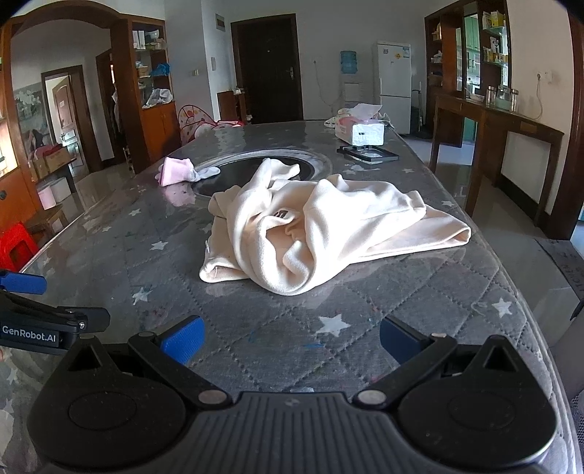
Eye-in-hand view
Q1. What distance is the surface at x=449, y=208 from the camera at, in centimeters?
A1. 33.6 cm.

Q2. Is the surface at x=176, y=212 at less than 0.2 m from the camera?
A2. No

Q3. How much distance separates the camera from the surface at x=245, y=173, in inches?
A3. Roughly 19.7 in from the viewpoint.

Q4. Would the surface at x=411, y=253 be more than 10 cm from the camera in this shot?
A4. Yes

